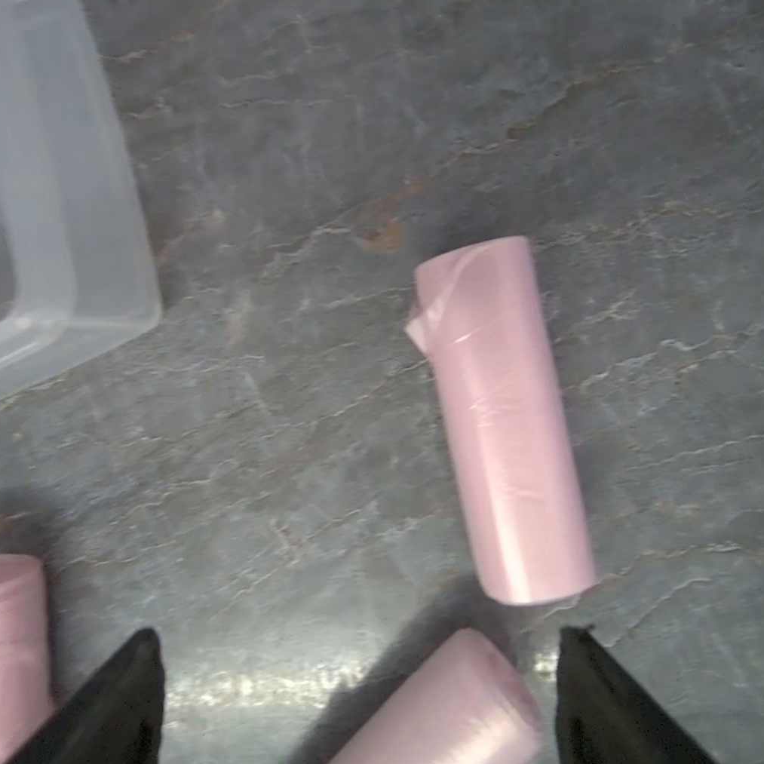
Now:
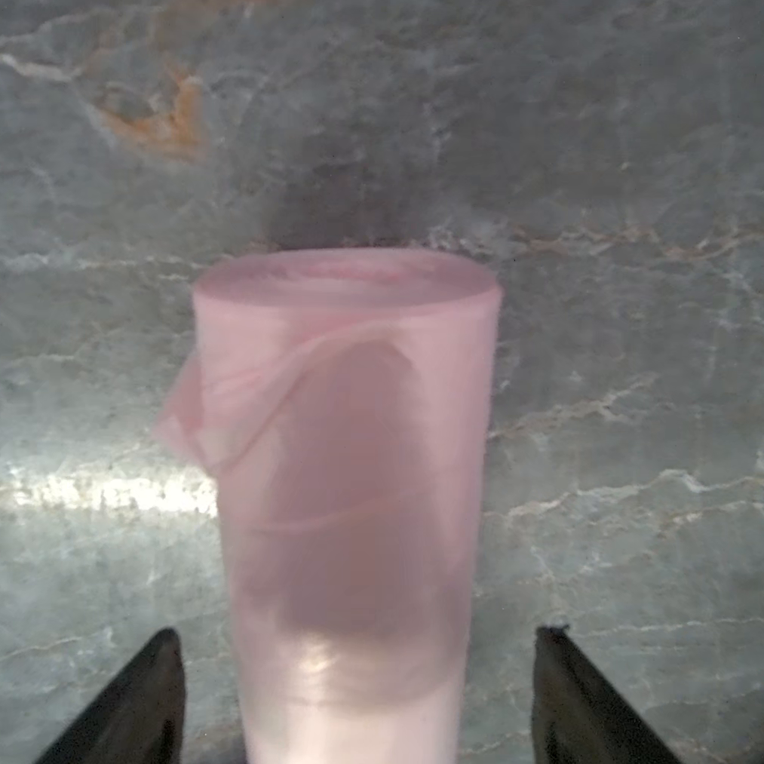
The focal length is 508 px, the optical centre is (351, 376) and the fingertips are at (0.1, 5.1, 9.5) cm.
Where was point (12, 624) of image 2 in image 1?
[323, 505]
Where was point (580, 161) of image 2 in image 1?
[557, 206]
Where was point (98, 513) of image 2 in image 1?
[367, 425]
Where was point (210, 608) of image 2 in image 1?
[427, 477]
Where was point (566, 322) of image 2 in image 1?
[577, 274]
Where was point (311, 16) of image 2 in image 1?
[436, 185]
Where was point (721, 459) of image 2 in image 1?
[693, 328]
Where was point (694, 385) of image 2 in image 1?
[657, 291]
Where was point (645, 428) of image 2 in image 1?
[640, 319]
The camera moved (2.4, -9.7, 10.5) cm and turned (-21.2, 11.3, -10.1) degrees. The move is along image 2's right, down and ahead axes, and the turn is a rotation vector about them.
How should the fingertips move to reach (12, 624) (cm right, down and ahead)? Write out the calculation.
In image 1: (323, 505)
Lens distortion: small
With the camera's turn undone = (323, 505) rotated by (21.2, -11.3, 10.1) degrees = (215, 299)
Shift in y = 299 − 624 = -325 px
Pixels from centre = 299 − 376 = -77 px
Depth = (focal length × move down − pixels from centre × move ahead) / shift = (508 × (-9.7) − (-77) × 10.5) / (-325) = (-4927.6 − (-808.5)) / (-325) = -4119.1 / (-325) = 12.7 cm
Right of the camera ≈ -8.5 cm
Down from the camera ≈ 5.8 cm
Offset = (right, down, depth) − fingertips = (-8.5, 5.8, 12.7) − (0.1, 5.1, 9.5) = (-8.6, 0.7, 3.2) cm
Between the fingers? no
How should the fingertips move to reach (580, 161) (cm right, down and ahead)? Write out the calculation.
In image 1: (557, 206)
Lens distortion: small, but non-square pixels can throw off triangulation
Depth ≈ 9.6 cm
Right of the camera ≈ 4.3 cm
Down from the camera ≈ -3.8 cm
Offset = (right, down, depth) − fingertips = (4.3, -3.8, 9.6) − (0.1, 5.1, 9.5) = (4.2, -8.9, 0.1) cm
Between the fingers? no
